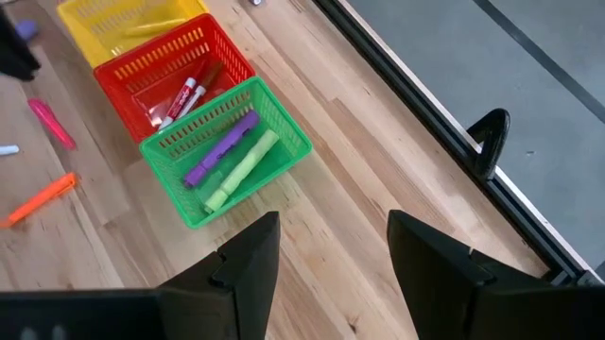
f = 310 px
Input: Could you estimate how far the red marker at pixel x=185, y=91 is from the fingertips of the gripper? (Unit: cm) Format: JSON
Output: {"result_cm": 34.8}
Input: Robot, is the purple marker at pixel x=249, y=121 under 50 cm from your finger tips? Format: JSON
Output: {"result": true}
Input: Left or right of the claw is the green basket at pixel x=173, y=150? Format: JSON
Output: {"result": "left"}
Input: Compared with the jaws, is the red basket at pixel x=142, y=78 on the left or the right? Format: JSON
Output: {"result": "left"}
